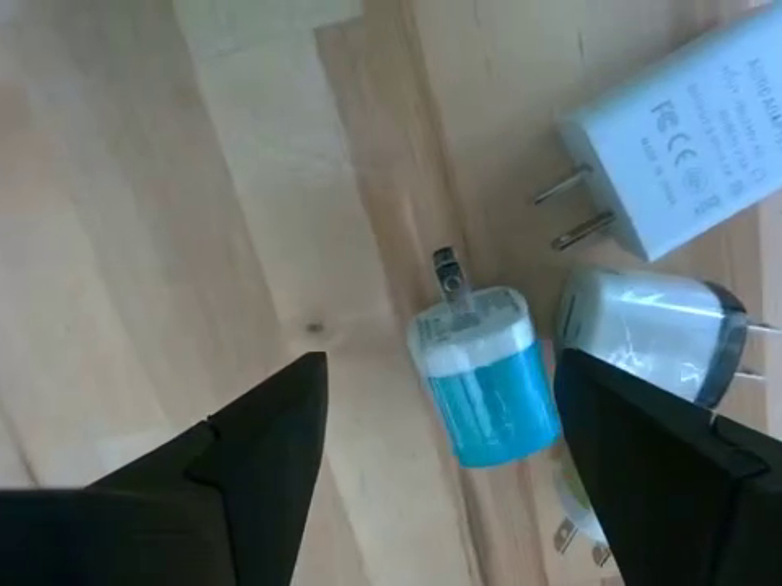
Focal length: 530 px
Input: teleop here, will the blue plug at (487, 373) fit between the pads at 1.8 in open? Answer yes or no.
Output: yes
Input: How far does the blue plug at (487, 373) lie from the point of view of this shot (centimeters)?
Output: 12.0 cm
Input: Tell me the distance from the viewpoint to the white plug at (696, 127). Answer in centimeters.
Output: 10.8 cm
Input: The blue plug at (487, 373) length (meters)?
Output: 0.057 m
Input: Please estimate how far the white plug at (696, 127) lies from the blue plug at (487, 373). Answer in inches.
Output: 2.7 in
